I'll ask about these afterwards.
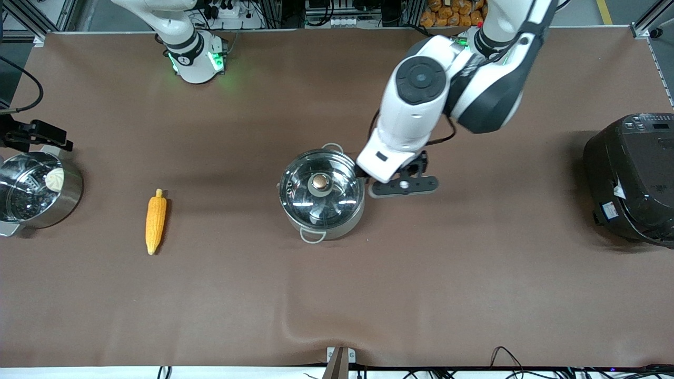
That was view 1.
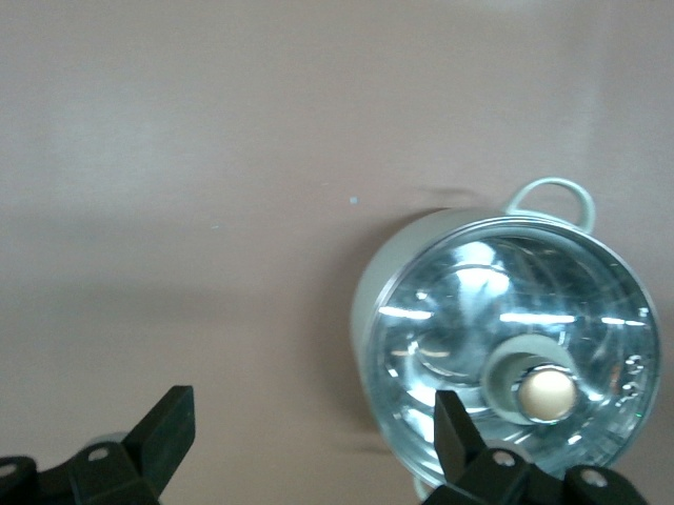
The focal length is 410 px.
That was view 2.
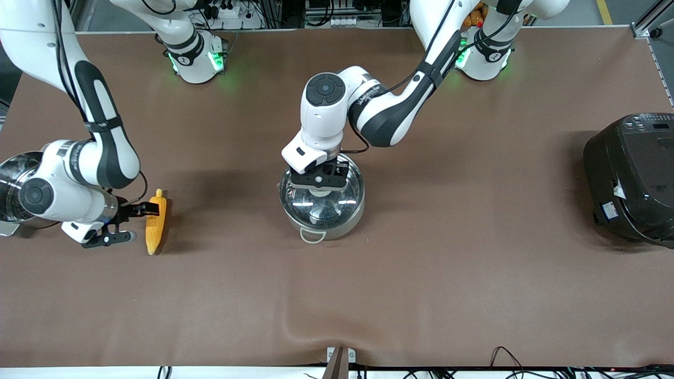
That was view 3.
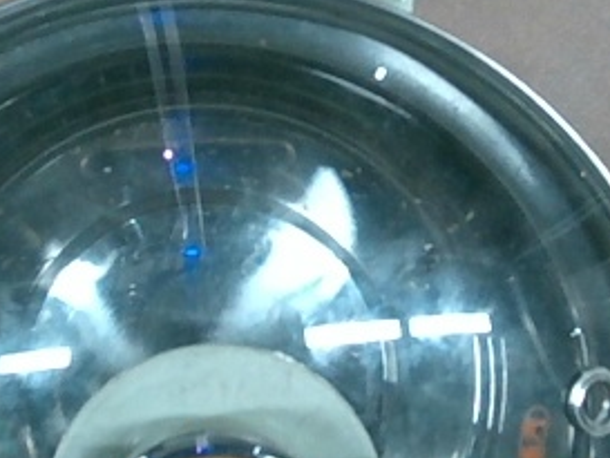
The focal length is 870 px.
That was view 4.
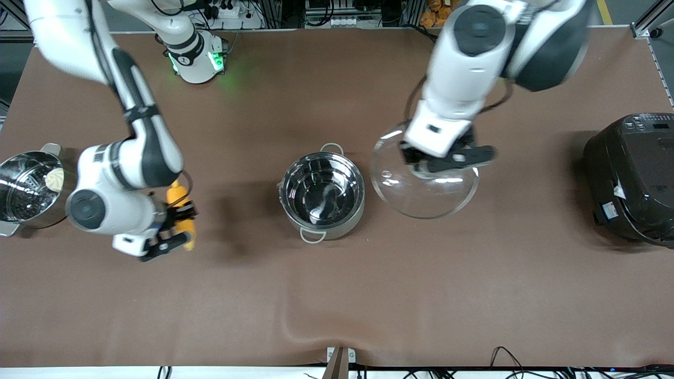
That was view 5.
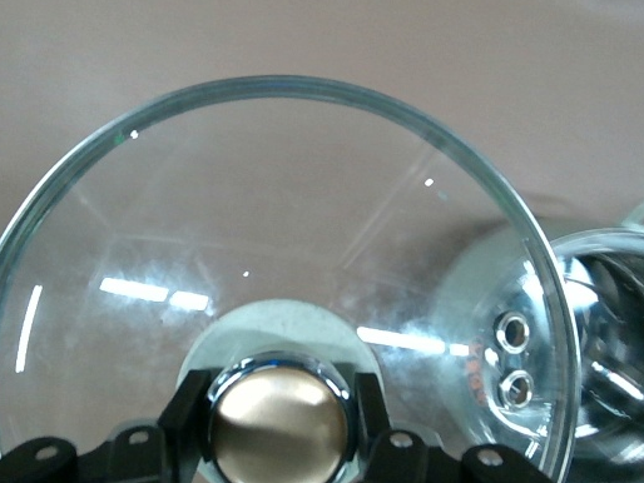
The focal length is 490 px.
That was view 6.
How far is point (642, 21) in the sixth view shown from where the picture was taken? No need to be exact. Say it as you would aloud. forty-nine centimetres
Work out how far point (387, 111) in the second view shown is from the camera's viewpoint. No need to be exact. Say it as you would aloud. forty-four centimetres
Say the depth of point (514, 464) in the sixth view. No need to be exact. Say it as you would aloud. eleven centimetres
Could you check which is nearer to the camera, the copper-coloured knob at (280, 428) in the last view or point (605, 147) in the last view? the copper-coloured knob at (280, 428) in the last view
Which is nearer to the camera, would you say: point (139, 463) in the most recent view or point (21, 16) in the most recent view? point (139, 463) in the most recent view
